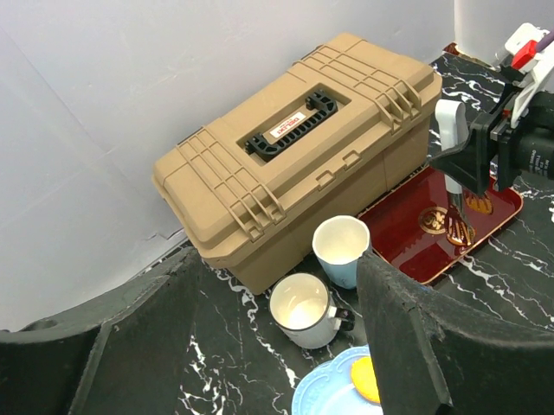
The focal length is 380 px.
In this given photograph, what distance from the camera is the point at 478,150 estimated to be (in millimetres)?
369

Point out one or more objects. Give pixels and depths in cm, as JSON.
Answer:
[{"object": "white mug", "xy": [303, 307], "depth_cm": 51.9}]

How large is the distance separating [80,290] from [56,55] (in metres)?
0.442

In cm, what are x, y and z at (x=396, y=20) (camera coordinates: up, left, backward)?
(39.6, -25.2, -78.6)

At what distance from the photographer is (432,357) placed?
0.074 m

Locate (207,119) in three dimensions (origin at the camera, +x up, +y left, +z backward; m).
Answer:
(0.162, 0.129, -0.696)

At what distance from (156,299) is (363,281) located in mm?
74

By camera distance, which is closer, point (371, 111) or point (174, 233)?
point (371, 111)

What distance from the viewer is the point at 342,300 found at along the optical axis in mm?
599

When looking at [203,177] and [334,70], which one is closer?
[203,177]

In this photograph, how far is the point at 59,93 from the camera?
0.549 metres

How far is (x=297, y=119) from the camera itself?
0.586 m

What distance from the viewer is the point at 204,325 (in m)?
0.649

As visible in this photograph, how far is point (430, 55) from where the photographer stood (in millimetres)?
890

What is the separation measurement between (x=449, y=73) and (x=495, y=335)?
2.974 feet

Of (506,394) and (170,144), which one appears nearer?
(506,394)

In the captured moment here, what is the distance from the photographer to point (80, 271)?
72.0 centimetres

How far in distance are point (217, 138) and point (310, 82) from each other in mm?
175
